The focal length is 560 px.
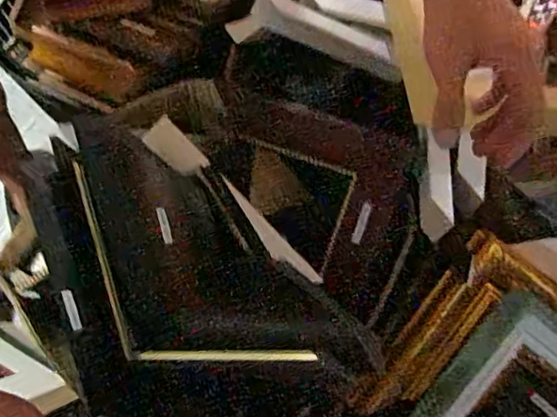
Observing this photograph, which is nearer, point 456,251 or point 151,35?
point 456,251

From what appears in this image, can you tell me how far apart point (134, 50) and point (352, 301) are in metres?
0.433

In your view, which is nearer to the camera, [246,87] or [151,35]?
[246,87]

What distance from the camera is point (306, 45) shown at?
0.570 meters

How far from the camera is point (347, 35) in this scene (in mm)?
566

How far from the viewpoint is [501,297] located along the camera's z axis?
491 mm

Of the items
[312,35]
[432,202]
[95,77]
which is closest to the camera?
[432,202]

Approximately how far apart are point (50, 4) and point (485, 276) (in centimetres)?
58.7

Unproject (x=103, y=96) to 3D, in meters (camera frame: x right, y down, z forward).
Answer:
(-0.217, -0.139, 0.694)

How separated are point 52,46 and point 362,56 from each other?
0.378 m

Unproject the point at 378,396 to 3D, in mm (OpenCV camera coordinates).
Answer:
(86, 162, 479)

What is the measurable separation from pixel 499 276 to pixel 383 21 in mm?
283

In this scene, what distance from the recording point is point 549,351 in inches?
19.40

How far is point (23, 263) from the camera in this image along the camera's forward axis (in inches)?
20.29

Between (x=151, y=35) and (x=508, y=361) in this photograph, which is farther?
(x=151, y=35)

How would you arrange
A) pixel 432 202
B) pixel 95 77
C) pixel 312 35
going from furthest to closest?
pixel 95 77
pixel 312 35
pixel 432 202

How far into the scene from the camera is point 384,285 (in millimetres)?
496

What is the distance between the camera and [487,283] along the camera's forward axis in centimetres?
49.4

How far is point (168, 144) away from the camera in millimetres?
503

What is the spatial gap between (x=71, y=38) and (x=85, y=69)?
0.039m

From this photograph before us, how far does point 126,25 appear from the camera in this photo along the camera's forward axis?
0.710 m

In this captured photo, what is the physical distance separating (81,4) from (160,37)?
0.102 metres

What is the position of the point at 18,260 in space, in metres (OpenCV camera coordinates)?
(-0.241, 0.048, 0.513)
